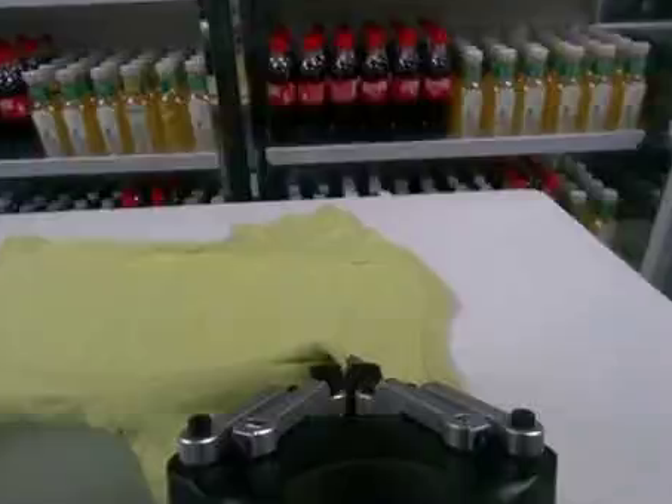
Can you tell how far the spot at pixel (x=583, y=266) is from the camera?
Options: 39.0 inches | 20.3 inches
20.3 inches
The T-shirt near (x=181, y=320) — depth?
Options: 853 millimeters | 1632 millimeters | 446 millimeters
446 millimeters
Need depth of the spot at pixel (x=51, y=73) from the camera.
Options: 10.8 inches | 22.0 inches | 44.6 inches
44.6 inches
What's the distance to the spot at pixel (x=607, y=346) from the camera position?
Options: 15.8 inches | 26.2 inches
15.8 inches
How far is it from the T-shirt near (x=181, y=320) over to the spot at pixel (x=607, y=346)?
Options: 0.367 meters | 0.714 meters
0.367 meters
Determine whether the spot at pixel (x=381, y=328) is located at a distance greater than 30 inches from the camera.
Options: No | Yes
No
